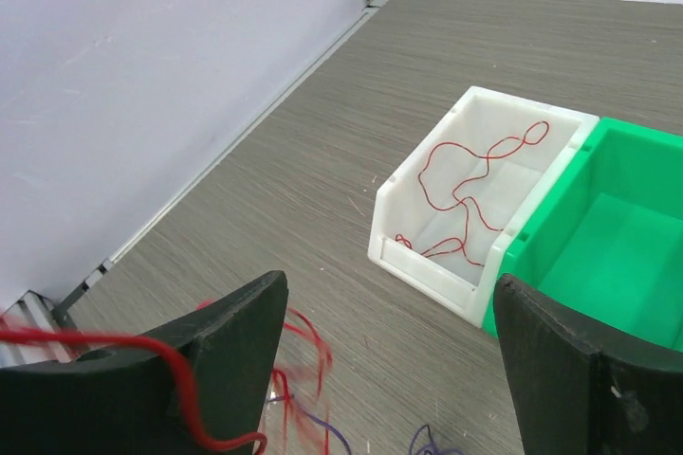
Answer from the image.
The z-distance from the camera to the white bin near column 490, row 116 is 37.4 centimetres.
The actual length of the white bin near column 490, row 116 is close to 18.4 centimetres.
